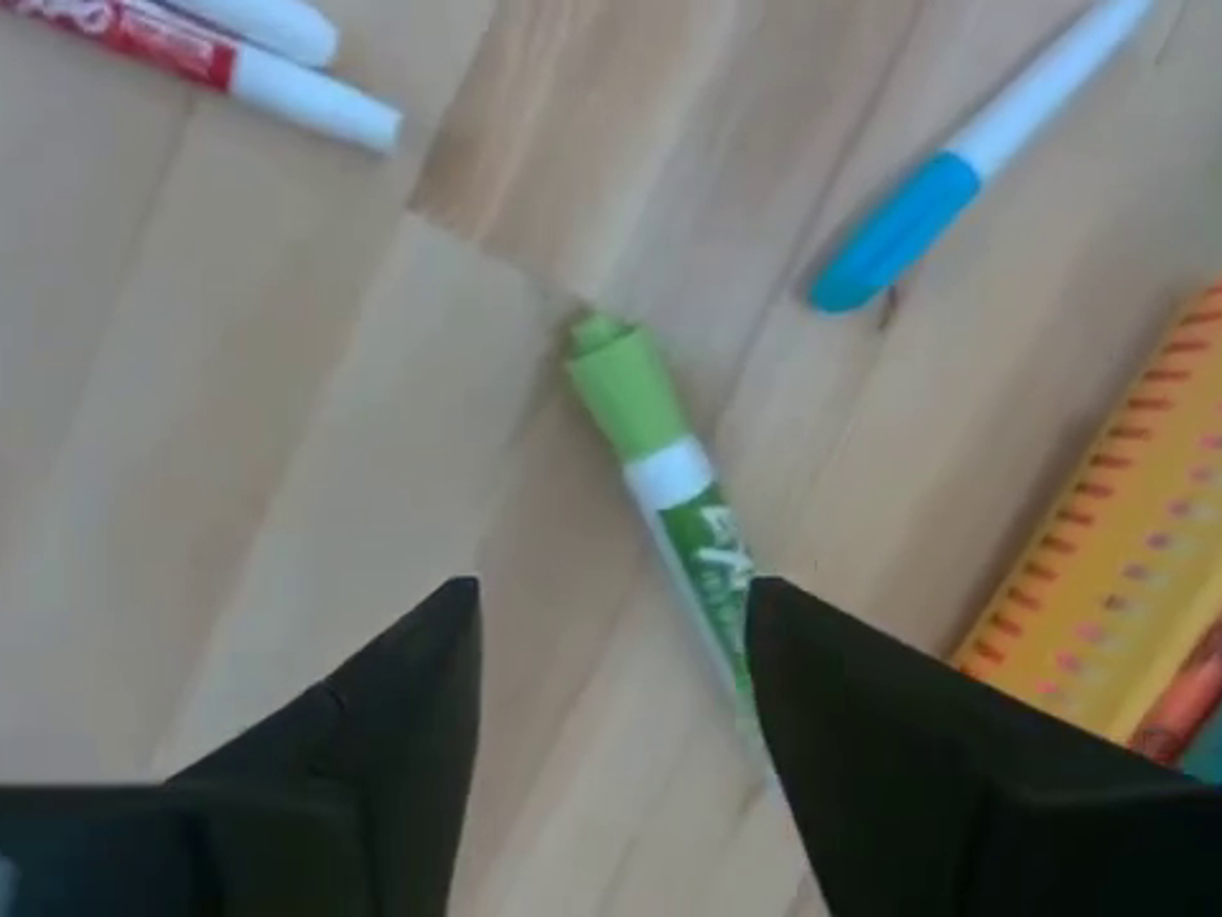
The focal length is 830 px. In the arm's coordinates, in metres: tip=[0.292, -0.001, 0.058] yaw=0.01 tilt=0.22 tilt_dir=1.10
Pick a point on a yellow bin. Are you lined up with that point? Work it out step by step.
Yellow bin: pixel (1192, 510)
Where the gripper would land: (550, 496)
Offset right in the picture: about 0.114 m
Offset up in the picture: about 0.003 m
Picture right, in the arm's axes = (cos(yaw), sin(yaw)) = (cos(0.01), sin(0.01)) = (1.000, 0.010)
Picture up, in the arm's axes = (-sin(yaw), cos(yaw)) = (-0.010, 1.000)
Move = offset right * picture right + offset up * picture up = 0.114 * (1.000, 0.010) + 0.003 * (-0.010, 1.000) = (0.114, 0.004) m
Goal = tip + move = (0.292, -0.001) + (0.114, 0.004) = (0.406, 0.003) m
Length of the move = sqrt(0.114^2 + 0.004^2) = 0.114 m
Lined up (within 0.02 m)? 0.114 >= 0.02, so no
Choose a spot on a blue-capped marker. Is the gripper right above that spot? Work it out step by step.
Blue-capped marker: pixel (968, 154)
Where the gripper would land: (550, 496)
Offset right in the picture: about 0.084 m
Offset up in the picture: about 0.070 m
Picture right, in the arm's axes = (cos(yaw), sin(yaw)) = (cos(0.01), sin(0.01)) = (1.000, 0.010)
Picture up, in the arm's axes = (-sin(yaw), cos(yaw)) = (-0.010, 1.000)
Move = offset right * picture right + offset up * picture up = 0.084 * (1.000, 0.010) + 0.070 * (-0.010, 1.000) = (0.083, 0.071) m
Goal = tip + move = (0.292, -0.001) + (0.083, 0.071) = (0.375, 0.070) m
Length of the move = sqrt(0.083^2 + 0.071^2) = 0.109 m
Lined up (within 0.02 m)? 0.109 >= 0.02, so no
